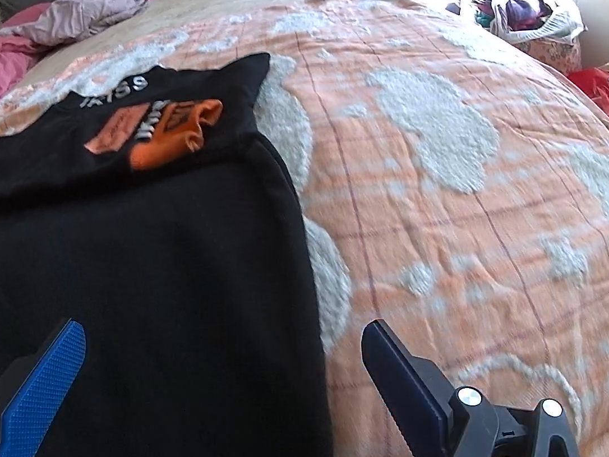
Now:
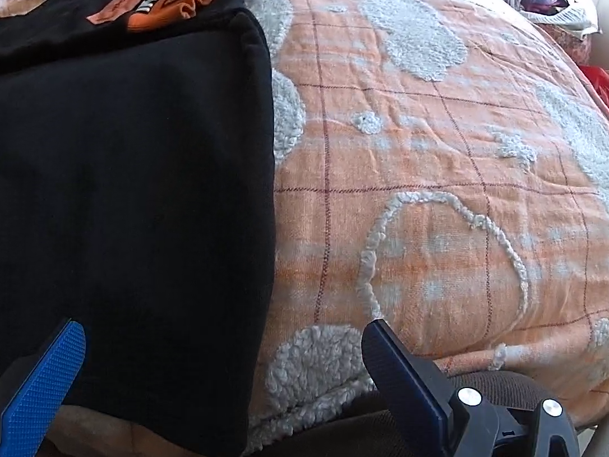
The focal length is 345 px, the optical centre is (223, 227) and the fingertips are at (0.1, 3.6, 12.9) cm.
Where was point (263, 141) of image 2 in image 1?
[308, 327]
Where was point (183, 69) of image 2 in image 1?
[203, 228]
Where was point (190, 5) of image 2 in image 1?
[197, 132]
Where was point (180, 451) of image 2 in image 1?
out of view
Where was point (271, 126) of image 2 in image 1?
[314, 304]
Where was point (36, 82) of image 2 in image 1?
[40, 238]
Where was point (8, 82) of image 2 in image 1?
[12, 230]
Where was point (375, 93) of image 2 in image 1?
[420, 233]
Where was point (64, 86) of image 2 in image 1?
[72, 247]
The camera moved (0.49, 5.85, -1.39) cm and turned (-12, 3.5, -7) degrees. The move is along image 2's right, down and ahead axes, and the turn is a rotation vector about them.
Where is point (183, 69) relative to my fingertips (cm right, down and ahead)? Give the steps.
In image 1: (203, 228)
Lens distortion: too large to triangulate
Depth ≈ 19.6 cm
Right of the camera ≈ -2.5 cm
Down from the camera ≈ -9.7 cm
Offset = (right, down, depth) − fingertips = (-2.5, -9.7, 19.6) − (0.1, 3.6, 12.9) = (-2.6, -13.3, 6.7) cm
Between the fingers? no
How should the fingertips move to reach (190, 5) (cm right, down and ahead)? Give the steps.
In image 1: (197, 132)
Lens distortion: too large to triangulate
Depth ≈ 24.0 cm
Right of the camera ≈ -2.7 cm
Down from the camera ≈ -18.2 cm
Offset = (right, down, depth) − fingertips = (-2.7, -18.2, 24.0) − (0.1, 3.6, 12.9) = (-2.8, -21.8, 11.1) cm
Between the fingers? no
